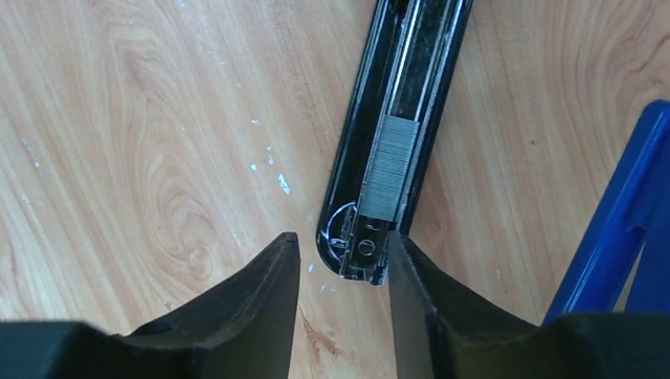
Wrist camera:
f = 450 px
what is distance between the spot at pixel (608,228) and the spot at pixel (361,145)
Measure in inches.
about 4.2 in

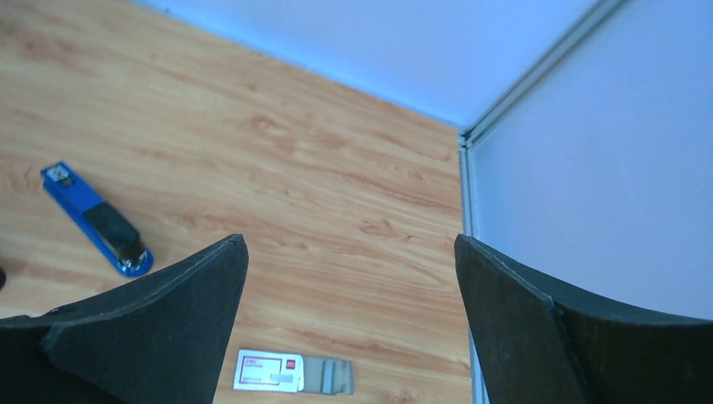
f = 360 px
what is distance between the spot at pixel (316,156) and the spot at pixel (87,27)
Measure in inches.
about 15.2 in

